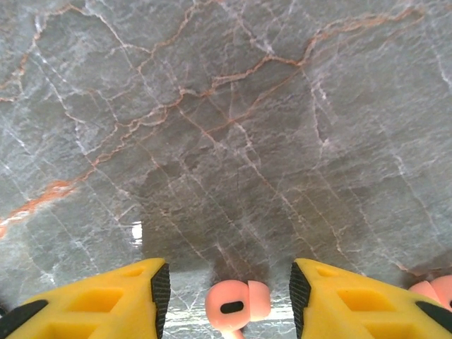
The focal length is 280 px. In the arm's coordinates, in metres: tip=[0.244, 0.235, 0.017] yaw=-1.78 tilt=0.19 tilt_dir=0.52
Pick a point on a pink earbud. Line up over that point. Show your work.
Pink earbud: pixel (236, 303)
Where the gripper would land: (229, 271)
Error right in the picture ≈ 0.003 m
Error up in the picture ≈ -0.005 m
Picture right, in the arm's axes = (cos(yaw), sin(yaw)) = (cos(-1.78), sin(-1.78)) = (-0.208, -0.978)
Picture up, in the arm's axes = (-sin(yaw), cos(yaw)) = (0.978, -0.208)
Move = error right × picture right + error up × picture up = 0.003 × (-0.208, -0.978) + (-0.005) × (0.978, -0.208) = (-0.006, -0.002) m
Target = tip + move = (0.244, 0.235) + (-0.006, -0.002) = (0.238, 0.233) m
Distance to move = √((-0.006)² + (-0.002)²) = 0.006 m
Lined up before the move (within 0.02 m)? 0.006 < 0.02, so yes
